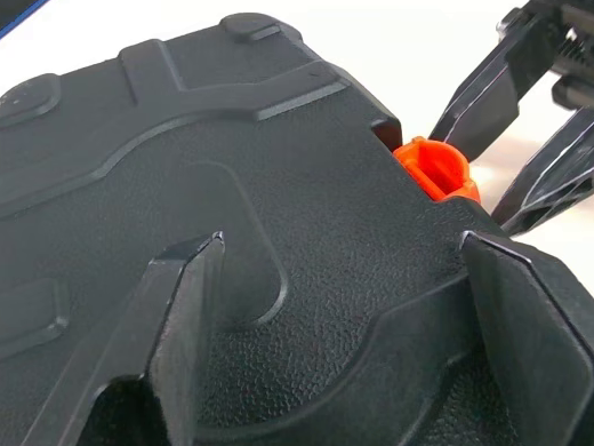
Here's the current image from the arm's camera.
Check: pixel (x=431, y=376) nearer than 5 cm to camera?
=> no
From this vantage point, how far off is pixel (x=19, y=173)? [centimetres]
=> roughly 15.3 cm
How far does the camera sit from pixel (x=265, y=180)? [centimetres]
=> roughly 13.6 cm
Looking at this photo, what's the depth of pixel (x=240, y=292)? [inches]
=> roughly 4.4 in
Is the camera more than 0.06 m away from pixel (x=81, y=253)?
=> yes
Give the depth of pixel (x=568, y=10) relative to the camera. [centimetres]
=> roughly 13.9 cm
